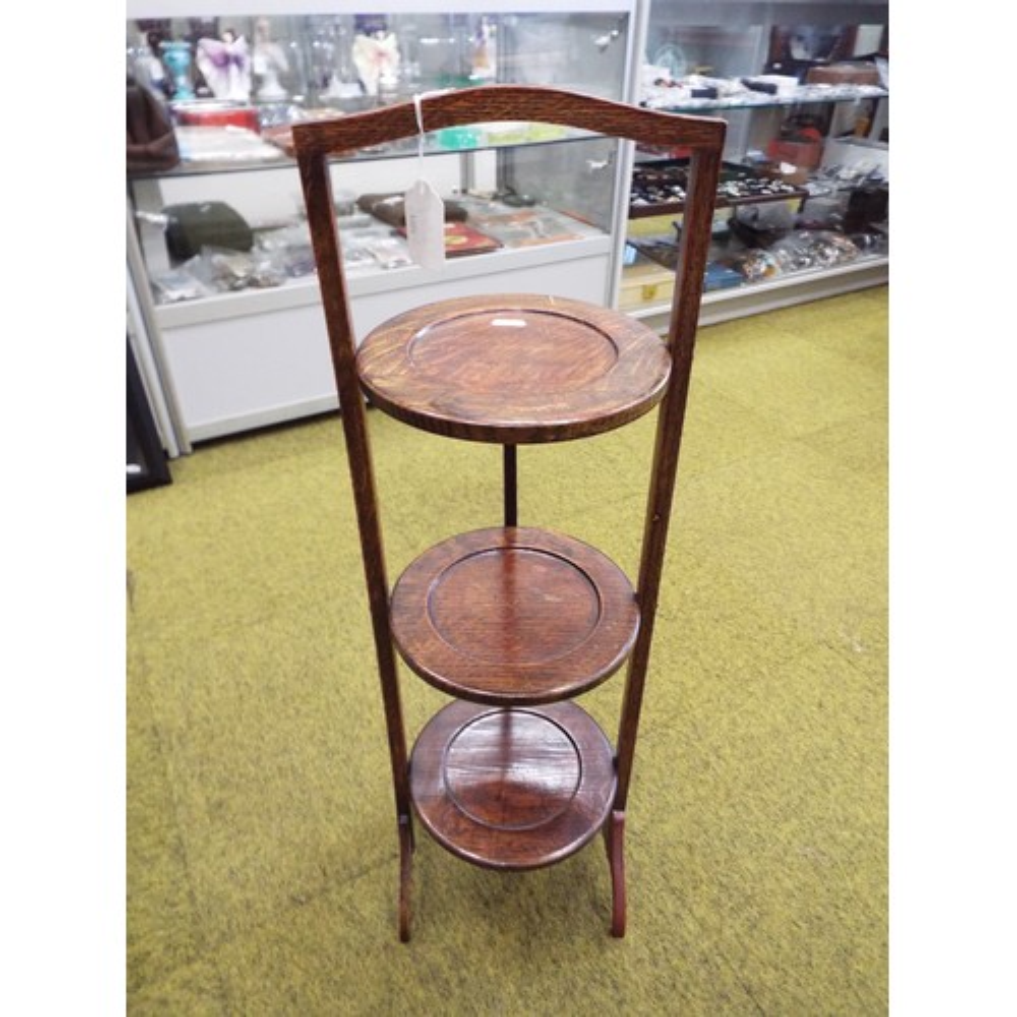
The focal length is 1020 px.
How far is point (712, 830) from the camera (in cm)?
113.9
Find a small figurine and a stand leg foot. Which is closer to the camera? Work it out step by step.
Small figurine: pixel (269, 62), depth ~ 171.1 cm
Stand leg foot: pixel (617, 871), depth ~ 104.0 cm
Depths: 104.0 < 171.1
Closer: stand leg foot
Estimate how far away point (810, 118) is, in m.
2.451
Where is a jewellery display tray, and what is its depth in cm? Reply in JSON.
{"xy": [674, 186], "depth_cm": 215.0}
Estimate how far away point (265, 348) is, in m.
1.668
